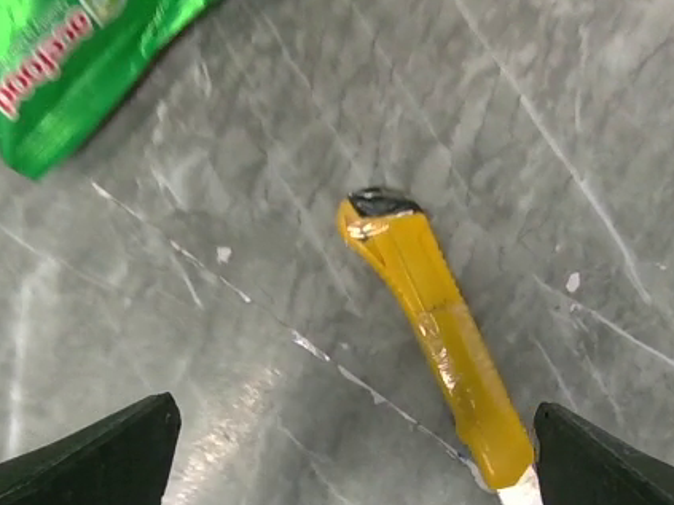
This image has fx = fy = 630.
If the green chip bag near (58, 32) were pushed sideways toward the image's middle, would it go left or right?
right
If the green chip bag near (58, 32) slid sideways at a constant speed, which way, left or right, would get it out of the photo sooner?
left
